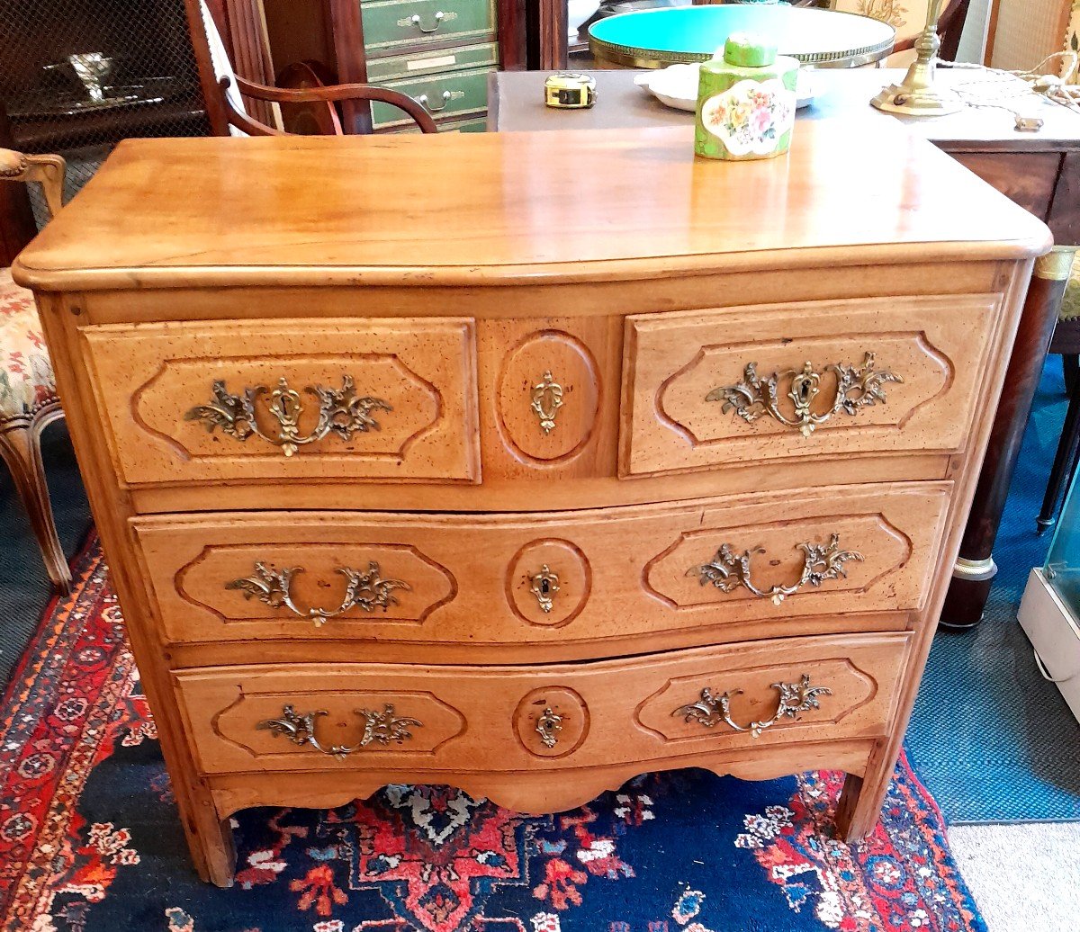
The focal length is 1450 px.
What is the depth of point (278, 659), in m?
1.802
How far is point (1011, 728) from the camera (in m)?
2.282
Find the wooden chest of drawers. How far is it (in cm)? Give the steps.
Pixel: (530, 451)
Edges: (85, 473), (984, 435)
Apparent span = √((984 - 85)² + (473 - 435)²) = 900 px
Physical span ≈ 104.9 cm
Depth = focal length · physical span / apparent span = 1450 · 104.9 / 900 = 169.0 cm
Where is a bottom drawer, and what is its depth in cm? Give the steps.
Pixel: (542, 709)
Edges: (191, 730), (898, 682)
Apparent span = √((898 - 191)² + (730 - 682)²) = 709 px
Physical span ≈ 90.8 cm
Depth = focal length · physical span / apparent span = 1450 · 90.8 / 709 = 185.7 cm
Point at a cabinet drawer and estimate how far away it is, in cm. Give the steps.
Pixel: (547, 574)
Edges: (152, 586), (936, 560)
Apparent span = √((936 - 152)² + (586 - 560)²) = 784 px
Physical span ≈ 94.4 cm
Depth = focal length · physical span / apparent span = 1450 · 94.4 / 784 = 174.6 cm
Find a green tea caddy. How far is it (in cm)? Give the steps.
Pixel: (746, 102)
Edges: (730, 159), (762, 39)
Apparent span = √((762 - 730)² + (159 - 39)²) = 124 px
Physical span ≈ 15.0 cm
Depth = focal length · physical span / apparent span = 1450 · 15.0 / 124 = 175.4 cm
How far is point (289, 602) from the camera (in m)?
1.728
